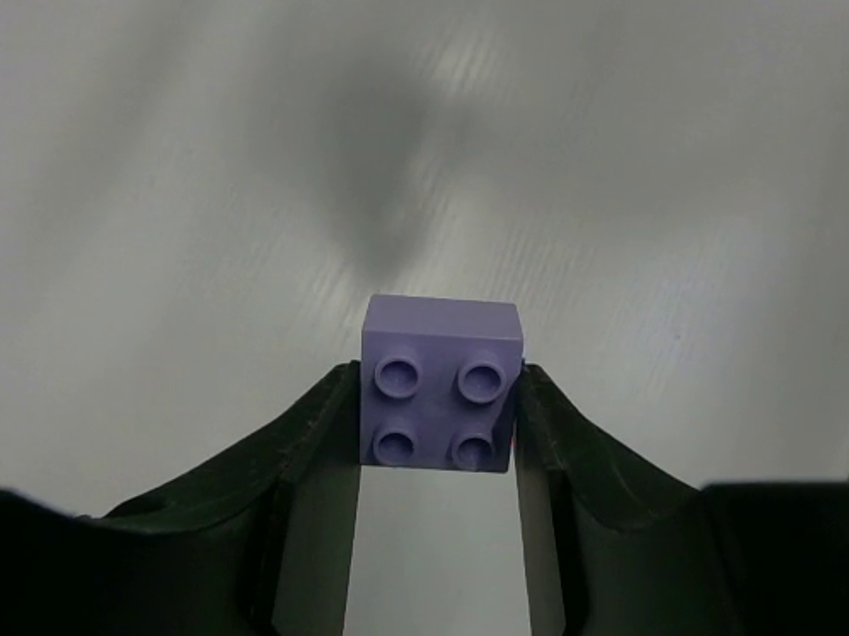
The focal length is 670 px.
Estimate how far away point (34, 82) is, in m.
0.325
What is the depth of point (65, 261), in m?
0.318
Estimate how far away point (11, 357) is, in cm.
30.9
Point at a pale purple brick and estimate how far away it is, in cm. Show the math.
Location: (440, 384)
Edges: (436, 469), (445, 299)
Apparent size = √((445 − 436)² + (469 − 299)²) = 170 px
True size ≈ 3.5 cm
Depth = focal length × true size ÷ apparent size = 670 × 3.5 ÷ 170 = 13.8 cm
